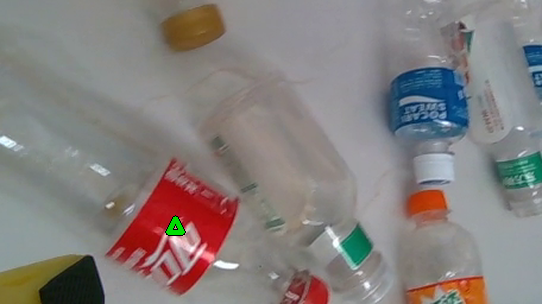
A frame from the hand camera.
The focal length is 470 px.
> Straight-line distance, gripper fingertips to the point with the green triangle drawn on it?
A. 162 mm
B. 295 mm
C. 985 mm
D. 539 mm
A
